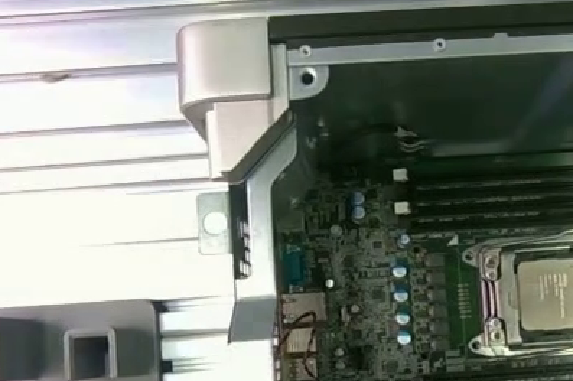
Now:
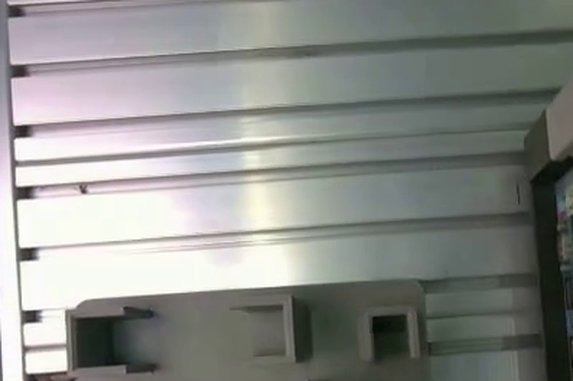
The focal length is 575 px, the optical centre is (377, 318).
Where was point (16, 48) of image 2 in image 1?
out of view
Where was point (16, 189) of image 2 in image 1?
out of view
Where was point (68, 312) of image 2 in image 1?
out of view
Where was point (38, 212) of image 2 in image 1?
out of view
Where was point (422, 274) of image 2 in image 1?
[155, 294]
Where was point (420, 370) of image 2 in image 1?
out of view
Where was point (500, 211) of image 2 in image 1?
hidden
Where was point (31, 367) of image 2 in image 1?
out of view
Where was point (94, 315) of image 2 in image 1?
out of view
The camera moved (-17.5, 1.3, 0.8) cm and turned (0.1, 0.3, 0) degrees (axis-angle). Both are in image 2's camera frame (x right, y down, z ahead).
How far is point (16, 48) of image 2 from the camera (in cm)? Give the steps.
Match in image 1: out of view, so can't triangulate
Estimated depth ~ 36.3 cm
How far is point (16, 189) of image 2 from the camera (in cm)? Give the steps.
Match in image 1: out of view, so can't triangulate
Estimated depth ~ 36.1 cm
